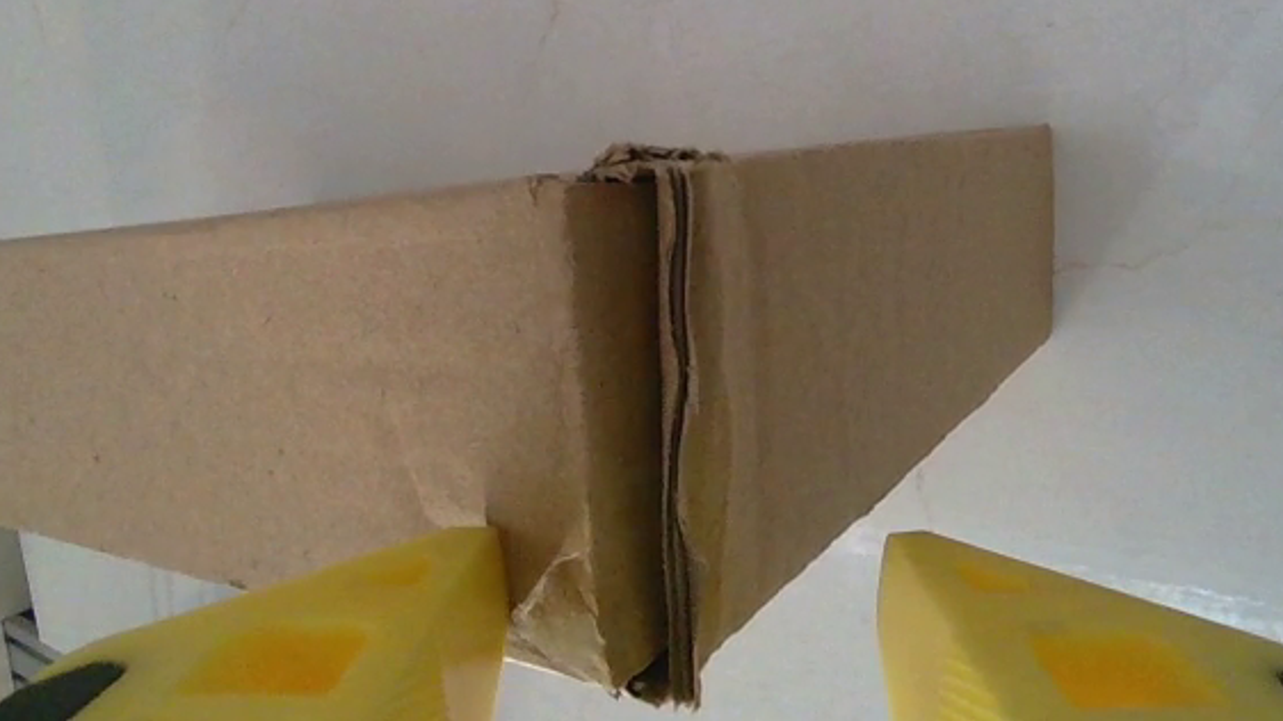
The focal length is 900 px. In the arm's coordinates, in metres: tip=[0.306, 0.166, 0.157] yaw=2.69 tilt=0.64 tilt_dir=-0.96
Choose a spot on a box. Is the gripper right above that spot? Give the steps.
Box: pixel (254, 368)
Going straight down, the gripper lands at: (695, 571)
Gap right in the picture ≈ -0.056 m
Gap up in the picture ≈ 0.016 m
Picture right, in the arm's axes = (cos(yaw), sin(yaw)) = (cos(2.69), sin(2.69)) = (-0.900, 0.436)
Picture up, in the arm's axes = (-sin(yaw), cos(yaw)) = (-0.436, -0.900)
Move = gap right × picture right + gap up × picture up = -0.056 × (-0.900, 0.436) + 0.016 × (-0.436, -0.900) = (0.043, -0.039) m
Target = tip + move = (0.306, 0.166) + (0.043, -0.039) = (0.349, 0.127) m
Distance to move = √(0.043² + (-0.039)²) = 0.058 m
Lined up (within 0.02 m)? 0.058 ≥ 0.02, so no
